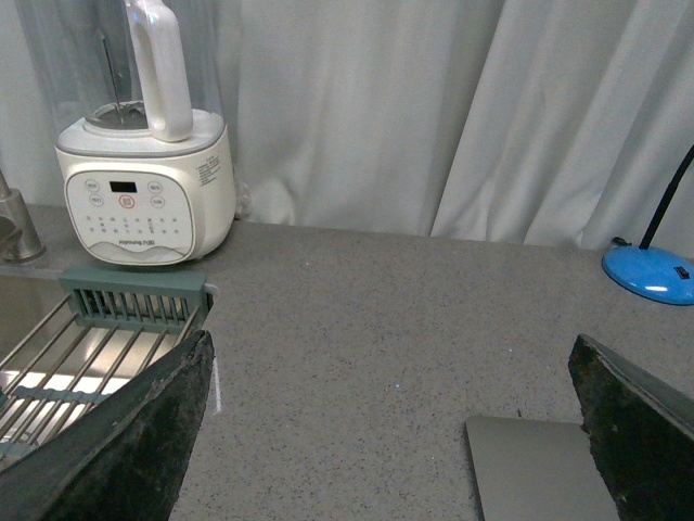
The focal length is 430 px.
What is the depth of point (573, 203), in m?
0.67
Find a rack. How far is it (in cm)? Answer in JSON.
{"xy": [81, 352], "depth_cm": 56.4}
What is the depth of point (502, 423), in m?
0.41
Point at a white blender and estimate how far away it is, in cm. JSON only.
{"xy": [146, 163], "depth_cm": 50.0}
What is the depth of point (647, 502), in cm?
7.6
